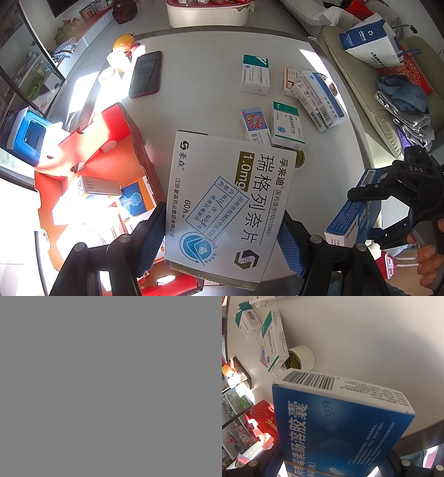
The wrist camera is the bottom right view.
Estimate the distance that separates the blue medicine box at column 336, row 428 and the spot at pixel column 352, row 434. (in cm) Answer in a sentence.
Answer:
The blue medicine box at column 336, row 428 and the spot at pixel column 352, row 434 are 1.1 cm apart.
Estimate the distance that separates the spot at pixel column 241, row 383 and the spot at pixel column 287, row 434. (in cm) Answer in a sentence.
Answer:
The spot at pixel column 241, row 383 and the spot at pixel column 287, row 434 are 52.5 cm apart.
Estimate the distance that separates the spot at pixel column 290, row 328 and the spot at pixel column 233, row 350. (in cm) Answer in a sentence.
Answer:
The spot at pixel column 290, row 328 and the spot at pixel column 233, row 350 are 39.1 cm apart.
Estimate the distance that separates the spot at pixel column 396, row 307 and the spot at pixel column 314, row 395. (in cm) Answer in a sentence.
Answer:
The spot at pixel column 396, row 307 and the spot at pixel column 314, row 395 are 13.5 cm apart.
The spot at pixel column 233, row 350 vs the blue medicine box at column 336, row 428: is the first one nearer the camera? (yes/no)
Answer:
No.
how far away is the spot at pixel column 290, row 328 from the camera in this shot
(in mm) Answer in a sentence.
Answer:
The spot at pixel column 290, row 328 sits 203 mm from the camera.
